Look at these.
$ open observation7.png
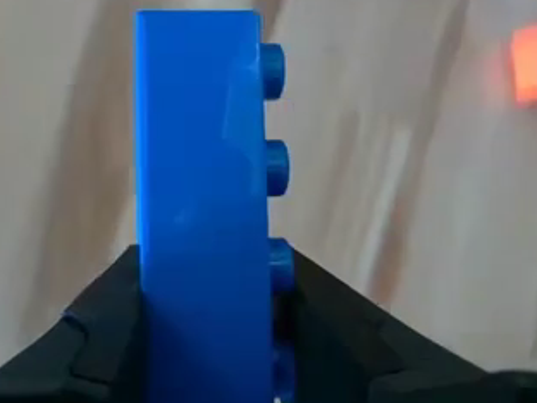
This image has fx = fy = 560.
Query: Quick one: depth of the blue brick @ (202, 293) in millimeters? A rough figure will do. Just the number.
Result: 83
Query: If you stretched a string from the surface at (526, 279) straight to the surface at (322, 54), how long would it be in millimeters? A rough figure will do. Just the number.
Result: 171
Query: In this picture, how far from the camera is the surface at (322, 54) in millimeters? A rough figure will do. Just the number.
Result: 298
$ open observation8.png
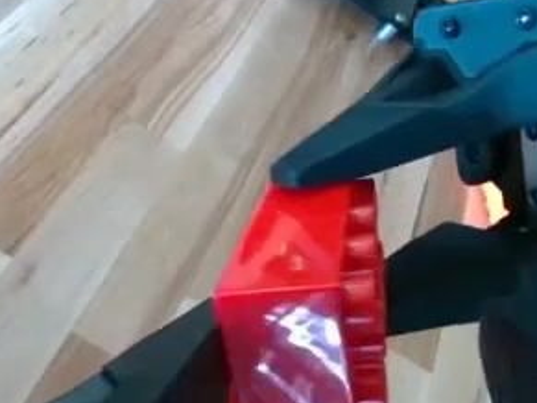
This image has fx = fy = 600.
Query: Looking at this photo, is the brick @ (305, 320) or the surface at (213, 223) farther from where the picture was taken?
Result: surface at (213, 223)
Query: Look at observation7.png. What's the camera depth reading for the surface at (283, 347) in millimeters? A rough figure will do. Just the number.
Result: 89
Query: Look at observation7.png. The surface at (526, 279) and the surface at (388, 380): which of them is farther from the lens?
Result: surface at (526, 279)
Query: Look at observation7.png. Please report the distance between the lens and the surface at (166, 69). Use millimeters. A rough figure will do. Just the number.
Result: 83
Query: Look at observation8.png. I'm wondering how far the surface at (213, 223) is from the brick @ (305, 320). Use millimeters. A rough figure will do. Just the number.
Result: 289
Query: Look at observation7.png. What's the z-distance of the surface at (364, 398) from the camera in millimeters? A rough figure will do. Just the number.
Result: 66
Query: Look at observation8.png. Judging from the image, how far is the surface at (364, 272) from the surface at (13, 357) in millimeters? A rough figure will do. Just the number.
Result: 247
